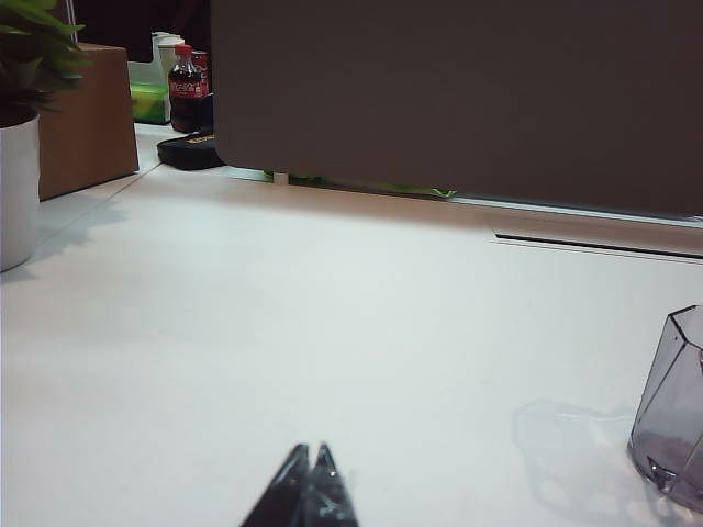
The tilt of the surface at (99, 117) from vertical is 4°.
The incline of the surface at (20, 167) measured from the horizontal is 84°.
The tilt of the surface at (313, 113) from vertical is 3°.
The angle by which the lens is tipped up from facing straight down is 64°.
